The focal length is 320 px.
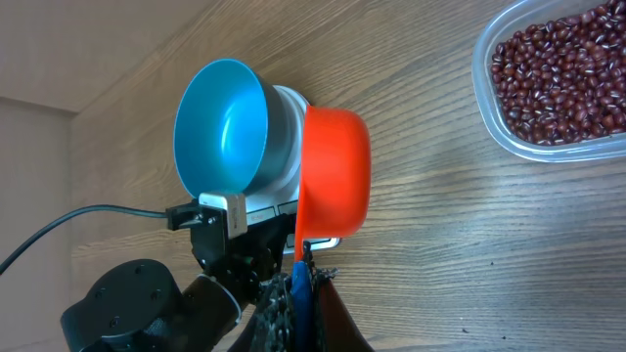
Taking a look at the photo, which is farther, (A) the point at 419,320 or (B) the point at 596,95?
(A) the point at 419,320

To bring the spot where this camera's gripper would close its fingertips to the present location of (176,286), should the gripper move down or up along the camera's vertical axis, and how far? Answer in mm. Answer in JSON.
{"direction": "down", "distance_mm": 46}

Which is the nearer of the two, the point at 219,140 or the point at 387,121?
the point at 387,121

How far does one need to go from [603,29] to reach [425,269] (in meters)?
0.235

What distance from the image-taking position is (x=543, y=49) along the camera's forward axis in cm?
23.2

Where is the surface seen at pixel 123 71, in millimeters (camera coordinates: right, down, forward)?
(-429, -237, 724)

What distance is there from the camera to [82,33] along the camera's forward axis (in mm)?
589

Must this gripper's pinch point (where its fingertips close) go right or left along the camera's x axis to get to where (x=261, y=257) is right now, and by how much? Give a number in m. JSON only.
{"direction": "left", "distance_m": 0.046}

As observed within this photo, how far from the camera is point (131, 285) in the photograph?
0.218 meters

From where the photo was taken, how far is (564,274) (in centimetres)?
25.2

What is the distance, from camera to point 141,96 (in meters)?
0.678

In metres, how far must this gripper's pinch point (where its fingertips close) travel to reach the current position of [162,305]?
0.161

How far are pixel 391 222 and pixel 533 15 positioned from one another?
213mm

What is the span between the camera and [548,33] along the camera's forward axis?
0.759 ft

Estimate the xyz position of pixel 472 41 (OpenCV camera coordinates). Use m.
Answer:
(0.155, -0.127, 0.301)

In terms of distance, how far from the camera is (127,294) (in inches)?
8.38

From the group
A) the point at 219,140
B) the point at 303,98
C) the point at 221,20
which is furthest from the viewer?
the point at 221,20

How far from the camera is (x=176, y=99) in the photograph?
0.597m

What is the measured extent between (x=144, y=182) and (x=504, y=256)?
0.634 m

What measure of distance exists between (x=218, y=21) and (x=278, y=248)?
406mm

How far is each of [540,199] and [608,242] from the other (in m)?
0.051

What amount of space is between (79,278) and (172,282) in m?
0.804

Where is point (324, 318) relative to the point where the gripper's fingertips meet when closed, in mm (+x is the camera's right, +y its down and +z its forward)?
(3, -5, -30)

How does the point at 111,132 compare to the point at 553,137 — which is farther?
the point at 111,132

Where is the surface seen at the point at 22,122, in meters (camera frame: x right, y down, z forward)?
(-0.750, -0.135, 0.818)

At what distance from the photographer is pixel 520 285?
0.879 feet

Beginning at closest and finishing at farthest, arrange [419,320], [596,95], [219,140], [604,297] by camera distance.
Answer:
[596,95] → [604,297] → [419,320] → [219,140]
